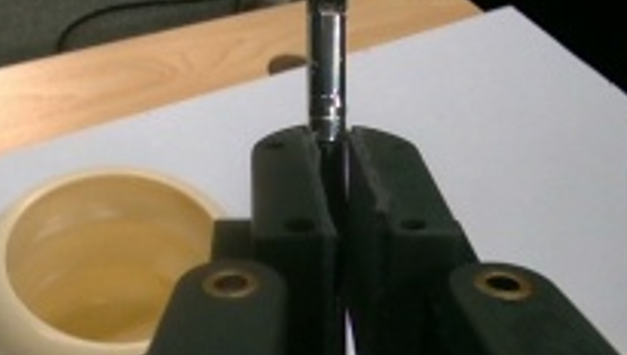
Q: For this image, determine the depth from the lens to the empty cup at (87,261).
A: 11.2 inches
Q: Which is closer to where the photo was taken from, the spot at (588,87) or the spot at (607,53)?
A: the spot at (588,87)
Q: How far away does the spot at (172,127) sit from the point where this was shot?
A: 17.2 inches
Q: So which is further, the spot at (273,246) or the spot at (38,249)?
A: the spot at (38,249)
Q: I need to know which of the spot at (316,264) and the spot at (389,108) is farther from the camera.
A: the spot at (389,108)
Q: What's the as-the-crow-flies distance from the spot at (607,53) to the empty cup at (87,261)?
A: 49.3 inches
